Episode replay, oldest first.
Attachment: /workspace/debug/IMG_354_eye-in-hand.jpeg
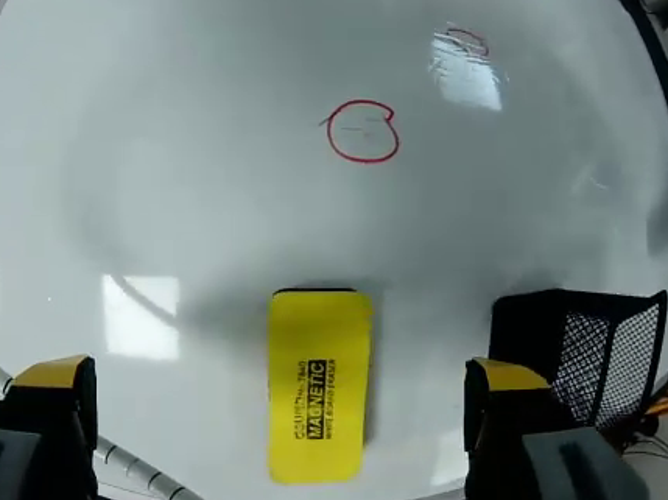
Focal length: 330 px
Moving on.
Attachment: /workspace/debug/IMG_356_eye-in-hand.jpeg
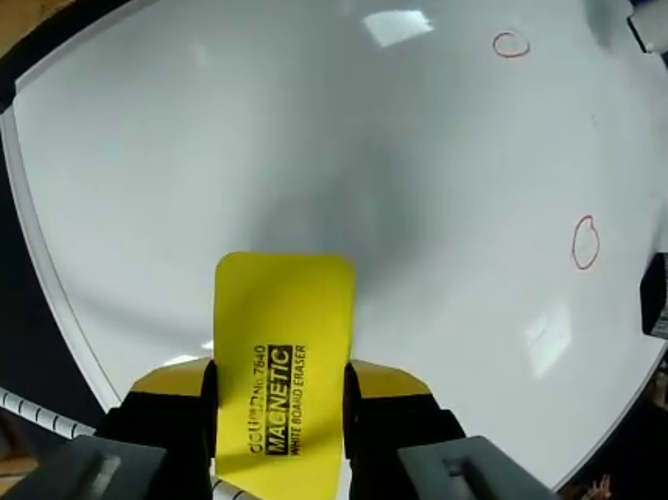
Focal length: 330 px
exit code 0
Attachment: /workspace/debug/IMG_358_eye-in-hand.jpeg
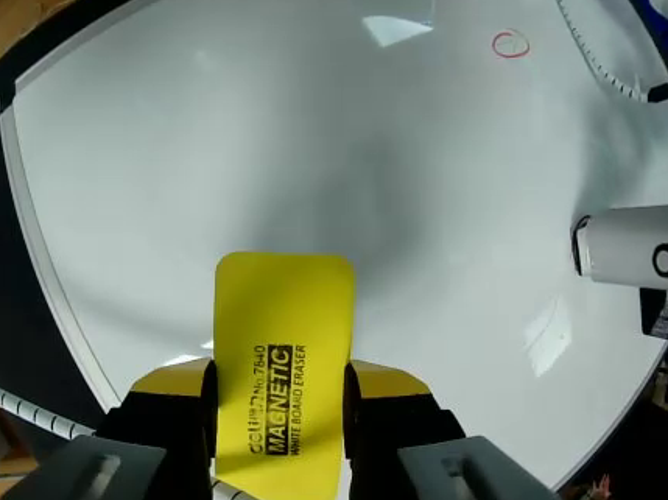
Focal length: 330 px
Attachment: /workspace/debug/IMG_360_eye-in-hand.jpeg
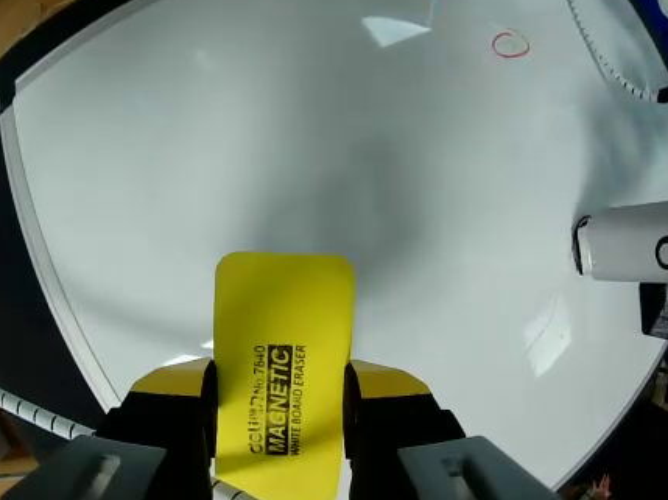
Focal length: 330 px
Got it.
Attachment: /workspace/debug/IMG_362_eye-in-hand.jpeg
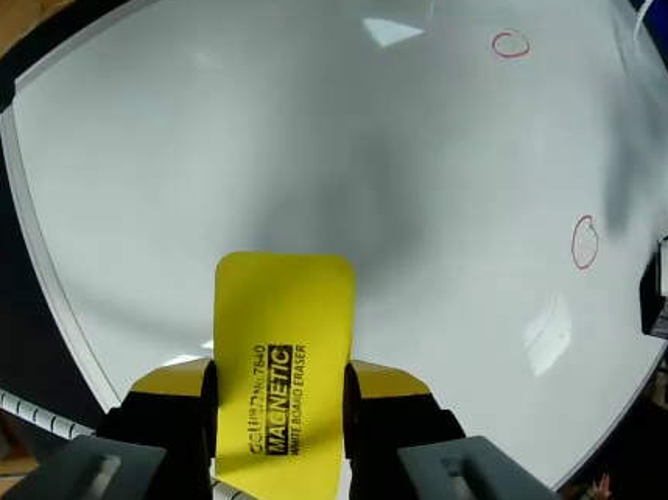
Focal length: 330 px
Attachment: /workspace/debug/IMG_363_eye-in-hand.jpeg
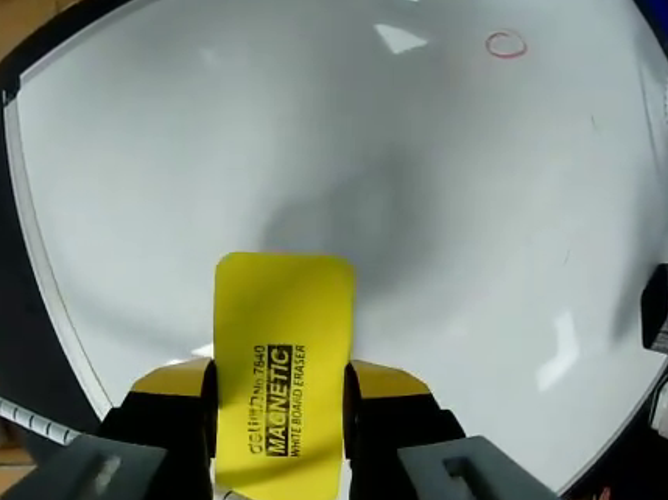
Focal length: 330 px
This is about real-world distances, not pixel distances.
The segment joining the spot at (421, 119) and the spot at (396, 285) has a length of 10.1 cm.
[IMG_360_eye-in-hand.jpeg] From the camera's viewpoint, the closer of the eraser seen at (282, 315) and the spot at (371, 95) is the eraser seen at (282, 315).
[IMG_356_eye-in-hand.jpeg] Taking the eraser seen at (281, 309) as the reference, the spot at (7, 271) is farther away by 4.3 cm.
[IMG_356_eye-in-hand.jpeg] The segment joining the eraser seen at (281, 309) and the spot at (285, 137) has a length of 10.9 cm.
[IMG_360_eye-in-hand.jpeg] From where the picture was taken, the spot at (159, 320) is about 16.4 cm away.
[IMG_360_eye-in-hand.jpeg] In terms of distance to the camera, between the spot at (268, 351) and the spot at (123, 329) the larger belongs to the spot at (123, 329).
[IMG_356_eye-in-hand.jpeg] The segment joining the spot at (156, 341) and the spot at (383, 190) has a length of 15.6 cm.
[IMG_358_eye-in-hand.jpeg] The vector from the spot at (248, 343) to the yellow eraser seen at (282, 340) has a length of 1.1 cm.
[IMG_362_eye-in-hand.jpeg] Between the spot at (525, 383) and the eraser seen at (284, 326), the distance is 21.2 cm.
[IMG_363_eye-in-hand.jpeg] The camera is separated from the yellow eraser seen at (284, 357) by 10.6 cm.
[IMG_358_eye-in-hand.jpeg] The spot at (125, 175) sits 15.8 cm from the camera.
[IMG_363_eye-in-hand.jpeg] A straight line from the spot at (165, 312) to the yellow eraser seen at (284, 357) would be 9.9 cm long.
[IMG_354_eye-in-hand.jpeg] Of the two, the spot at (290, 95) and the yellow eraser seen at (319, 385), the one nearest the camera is the yellow eraser seen at (319, 385).
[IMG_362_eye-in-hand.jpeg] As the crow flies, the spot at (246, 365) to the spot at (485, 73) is 23.5 cm.
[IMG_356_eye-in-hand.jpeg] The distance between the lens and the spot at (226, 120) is 16.7 cm.
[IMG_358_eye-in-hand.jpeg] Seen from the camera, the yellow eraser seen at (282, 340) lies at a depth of 10.1 cm.
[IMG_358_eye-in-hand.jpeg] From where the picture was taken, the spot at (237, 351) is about 9.9 cm away.
